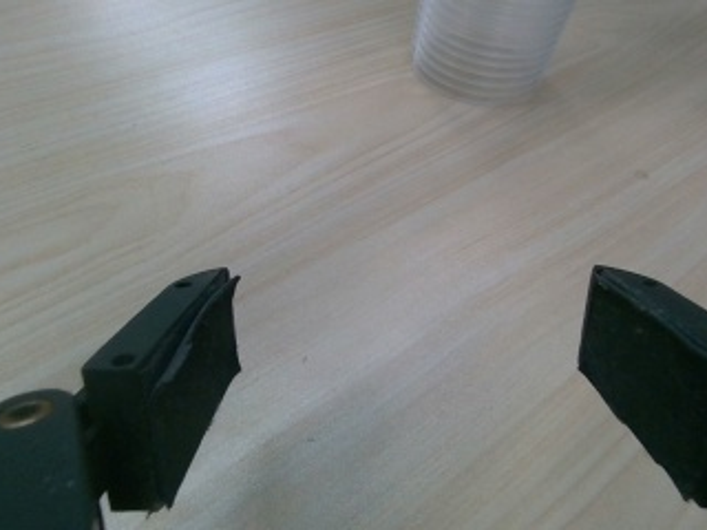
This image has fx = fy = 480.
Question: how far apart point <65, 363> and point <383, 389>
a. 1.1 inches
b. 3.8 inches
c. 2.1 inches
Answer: b. 3.8 inches

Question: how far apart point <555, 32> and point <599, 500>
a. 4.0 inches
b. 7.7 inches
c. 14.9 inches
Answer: b. 7.7 inches

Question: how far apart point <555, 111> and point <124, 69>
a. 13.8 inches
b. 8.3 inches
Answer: b. 8.3 inches

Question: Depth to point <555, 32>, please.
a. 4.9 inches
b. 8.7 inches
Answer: b. 8.7 inches

